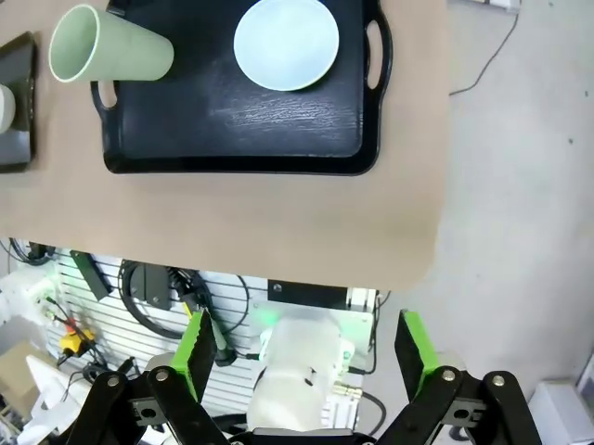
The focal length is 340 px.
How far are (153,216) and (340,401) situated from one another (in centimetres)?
56.2

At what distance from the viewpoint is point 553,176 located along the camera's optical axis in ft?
3.69

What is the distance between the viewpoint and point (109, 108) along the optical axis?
0.43 m

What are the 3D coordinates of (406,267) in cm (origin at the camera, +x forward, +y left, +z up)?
(42.8, -13.8, -5.0)

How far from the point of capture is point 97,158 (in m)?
0.47

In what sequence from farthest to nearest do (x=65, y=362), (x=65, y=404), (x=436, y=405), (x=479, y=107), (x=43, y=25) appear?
(x=479, y=107) > (x=65, y=362) > (x=65, y=404) > (x=43, y=25) > (x=436, y=405)

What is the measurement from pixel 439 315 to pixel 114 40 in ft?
4.96

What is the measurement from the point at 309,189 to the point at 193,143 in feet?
0.56

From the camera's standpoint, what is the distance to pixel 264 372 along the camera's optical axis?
20.00 inches

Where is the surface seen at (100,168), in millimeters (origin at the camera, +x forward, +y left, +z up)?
(475, 327, 100)

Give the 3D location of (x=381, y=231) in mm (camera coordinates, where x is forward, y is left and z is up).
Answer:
(420, -102, -2)

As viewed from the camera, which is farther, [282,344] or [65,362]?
[65,362]

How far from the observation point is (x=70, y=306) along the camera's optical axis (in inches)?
30.98

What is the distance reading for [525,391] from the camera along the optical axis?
143.0cm

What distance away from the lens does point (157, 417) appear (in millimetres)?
88

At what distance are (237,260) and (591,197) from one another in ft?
5.04

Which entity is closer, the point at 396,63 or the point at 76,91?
the point at 396,63

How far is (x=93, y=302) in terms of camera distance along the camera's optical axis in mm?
761

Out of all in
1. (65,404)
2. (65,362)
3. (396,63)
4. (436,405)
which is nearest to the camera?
(436,405)

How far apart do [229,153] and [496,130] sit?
115.3cm

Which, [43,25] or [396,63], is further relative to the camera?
[43,25]

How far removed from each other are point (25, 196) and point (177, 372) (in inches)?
27.72

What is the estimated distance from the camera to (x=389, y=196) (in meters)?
0.41
